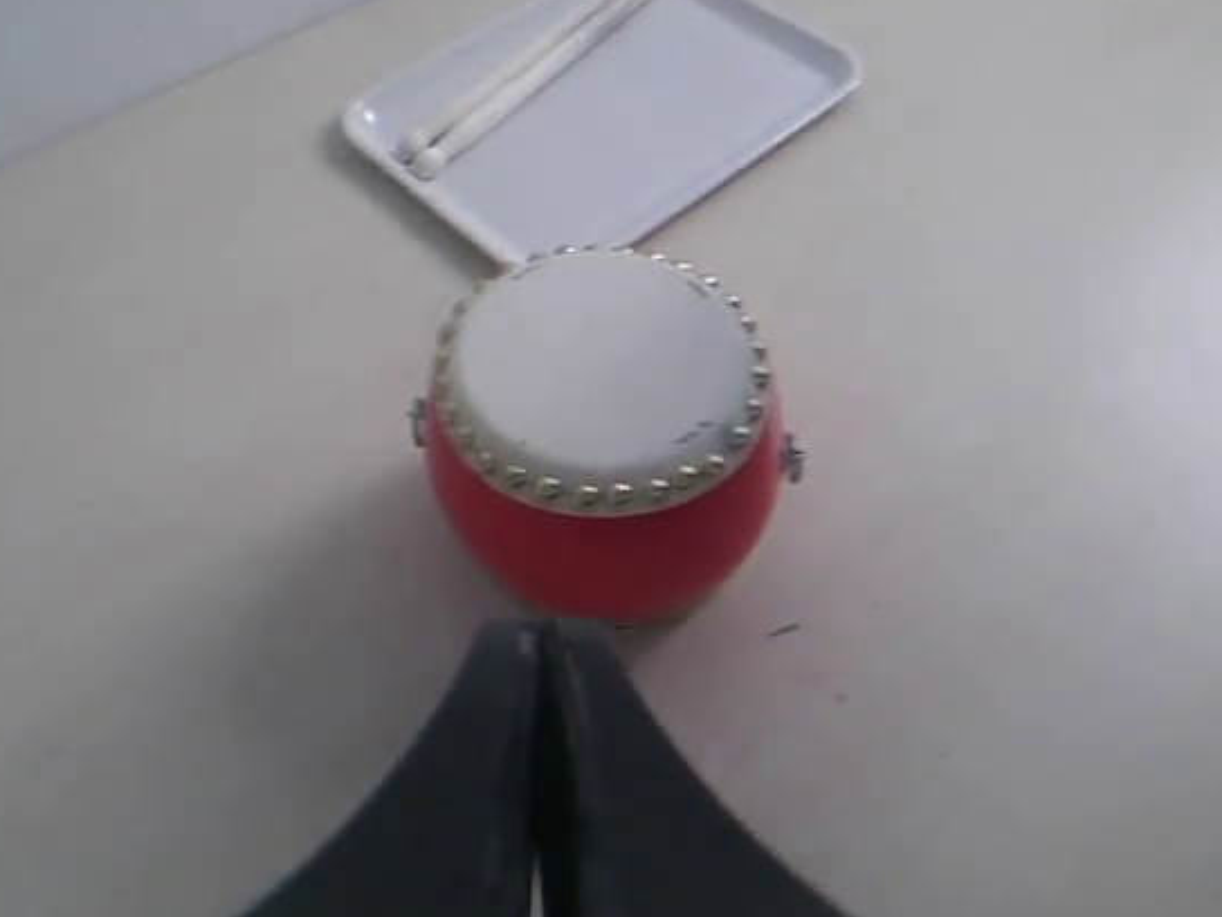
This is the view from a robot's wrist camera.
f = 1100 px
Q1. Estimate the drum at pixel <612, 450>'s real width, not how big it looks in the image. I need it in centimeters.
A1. 12.9

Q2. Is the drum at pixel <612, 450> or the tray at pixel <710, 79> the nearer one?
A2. drum

